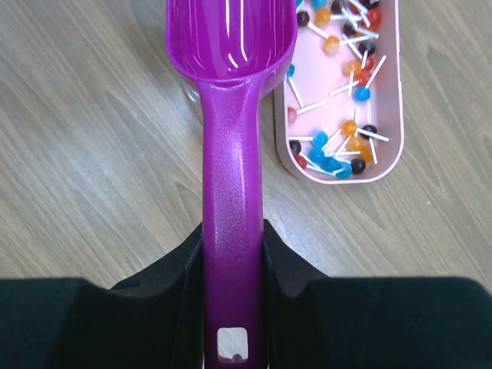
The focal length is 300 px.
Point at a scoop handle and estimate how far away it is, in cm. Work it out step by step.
Pixel: (233, 204)
Edge pixels: (202, 225), (262, 224)
Size in the image = √((262 − 202)² + (225 − 224)²) = 60 px
Actual size ≈ 2.1 cm
Depth = focal length × actual size ÷ size in the image = 300 × 2.1 ÷ 60 = 10.5 cm
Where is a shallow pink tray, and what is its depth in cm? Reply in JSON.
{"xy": [318, 76], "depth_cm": 28.0}
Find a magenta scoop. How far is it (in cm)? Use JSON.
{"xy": [229, 46], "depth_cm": 15.2}
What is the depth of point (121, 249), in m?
0.262
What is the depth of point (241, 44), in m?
0.153
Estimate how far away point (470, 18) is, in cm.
30.6
